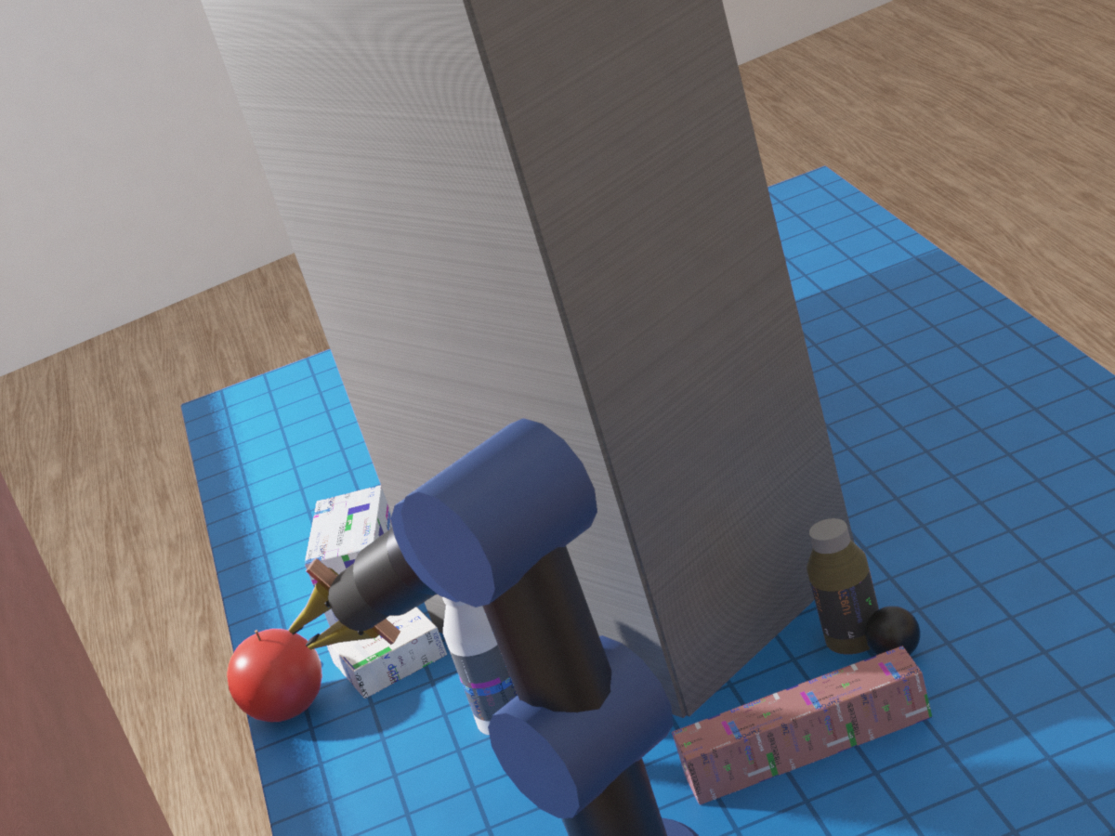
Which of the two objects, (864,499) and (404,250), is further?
(864,499)

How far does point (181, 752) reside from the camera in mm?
3159

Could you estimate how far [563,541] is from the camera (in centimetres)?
121.6

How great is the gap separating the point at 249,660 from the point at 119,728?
90.9cm

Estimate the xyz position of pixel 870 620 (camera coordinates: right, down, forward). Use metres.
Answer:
(0.245, 0.158, 1.517)

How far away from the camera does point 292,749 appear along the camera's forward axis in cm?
164.7

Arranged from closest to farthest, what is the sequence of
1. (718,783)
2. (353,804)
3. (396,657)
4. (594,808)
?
(594,808)
(718,783)
(353,804)
(396,657)

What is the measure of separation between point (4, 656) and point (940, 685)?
3.207 feet

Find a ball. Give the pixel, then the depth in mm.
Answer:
(892, 630), 1500 mm

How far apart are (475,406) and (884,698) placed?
0.382 metres

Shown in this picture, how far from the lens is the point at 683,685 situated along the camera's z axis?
4.999 ft

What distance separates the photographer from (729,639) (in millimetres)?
1556

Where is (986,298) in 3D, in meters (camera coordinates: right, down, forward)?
(0.446, -0.124, 2.013)

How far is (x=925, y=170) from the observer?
4386 millimetres

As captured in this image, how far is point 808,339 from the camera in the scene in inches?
80.43

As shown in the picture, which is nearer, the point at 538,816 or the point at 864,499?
the point at 538,816

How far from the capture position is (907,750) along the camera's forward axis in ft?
4.684

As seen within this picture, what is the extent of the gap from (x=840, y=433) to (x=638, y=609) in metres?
0.434
